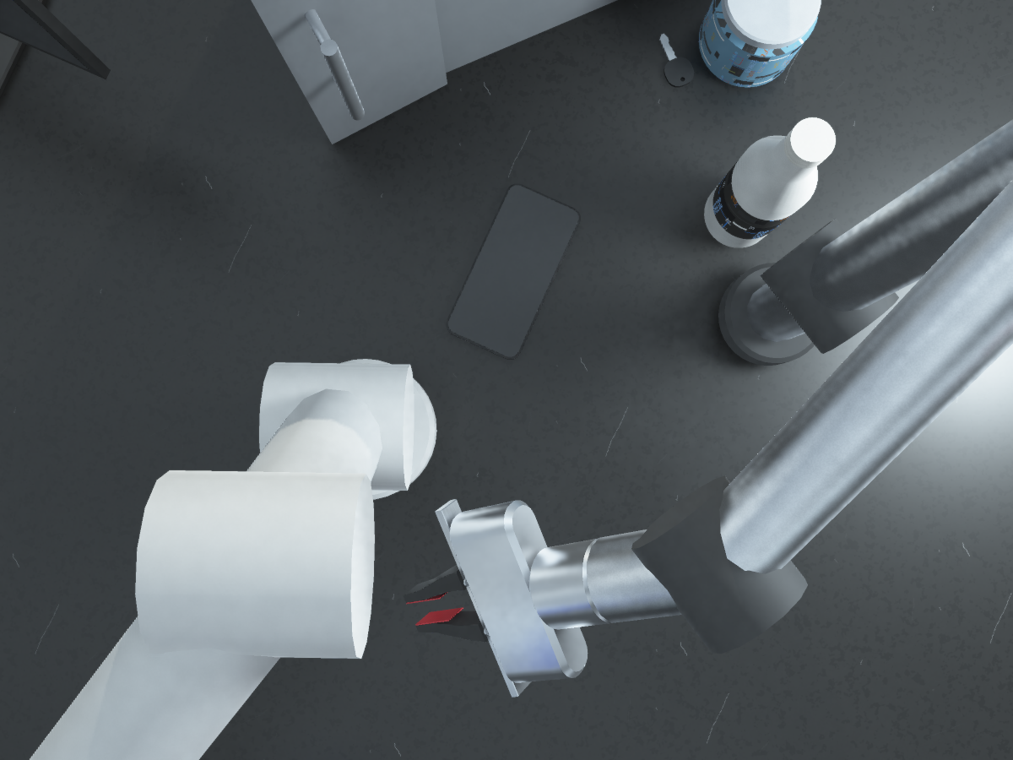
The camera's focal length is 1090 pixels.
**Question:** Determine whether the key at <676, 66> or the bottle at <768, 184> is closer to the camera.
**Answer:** Going with the bottle.

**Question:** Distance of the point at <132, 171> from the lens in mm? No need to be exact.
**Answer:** The depth is 956 mm.

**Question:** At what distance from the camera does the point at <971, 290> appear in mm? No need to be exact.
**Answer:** That's 475 mm.

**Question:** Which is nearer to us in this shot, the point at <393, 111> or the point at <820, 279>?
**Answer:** The point at <820, 279>, it seems.

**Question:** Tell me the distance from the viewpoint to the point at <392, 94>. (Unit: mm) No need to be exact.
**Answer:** Approximately 914 mm.

